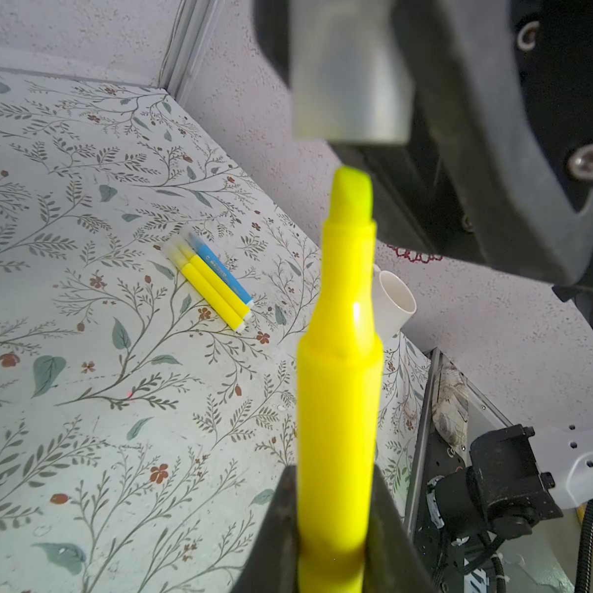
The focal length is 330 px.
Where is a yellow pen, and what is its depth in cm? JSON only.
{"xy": [172, 250], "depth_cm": 39.6}
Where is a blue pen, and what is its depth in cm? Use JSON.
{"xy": [205, 252], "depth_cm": 41.0}
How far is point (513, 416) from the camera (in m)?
0.703
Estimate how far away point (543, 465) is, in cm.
33.5
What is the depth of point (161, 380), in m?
0.302
